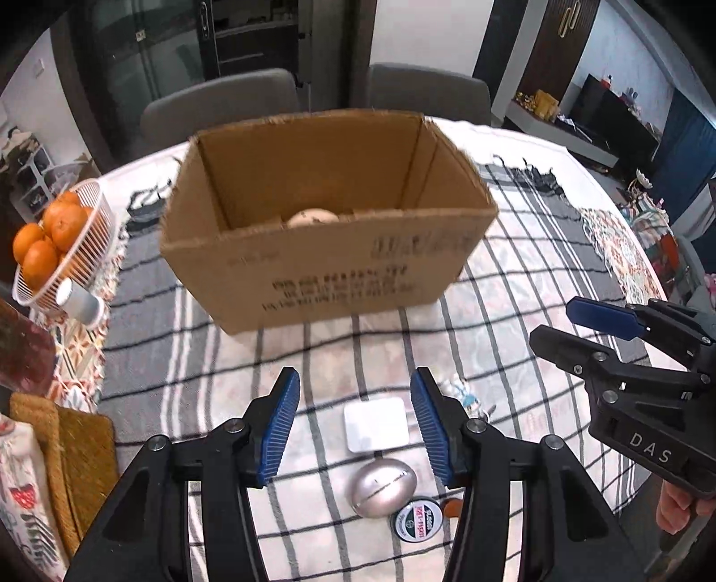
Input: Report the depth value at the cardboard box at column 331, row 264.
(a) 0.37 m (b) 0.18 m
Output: b
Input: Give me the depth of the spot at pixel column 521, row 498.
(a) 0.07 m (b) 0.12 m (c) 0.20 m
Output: c
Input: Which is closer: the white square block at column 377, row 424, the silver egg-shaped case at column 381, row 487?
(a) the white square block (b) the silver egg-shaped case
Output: b
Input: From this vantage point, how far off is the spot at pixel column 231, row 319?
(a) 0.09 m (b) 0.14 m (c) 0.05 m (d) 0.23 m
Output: d
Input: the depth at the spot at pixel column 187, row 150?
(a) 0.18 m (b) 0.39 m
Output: a
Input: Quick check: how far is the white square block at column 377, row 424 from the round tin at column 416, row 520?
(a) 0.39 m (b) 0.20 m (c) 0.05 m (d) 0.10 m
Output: d
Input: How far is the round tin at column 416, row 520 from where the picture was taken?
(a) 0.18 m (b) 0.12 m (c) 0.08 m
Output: a
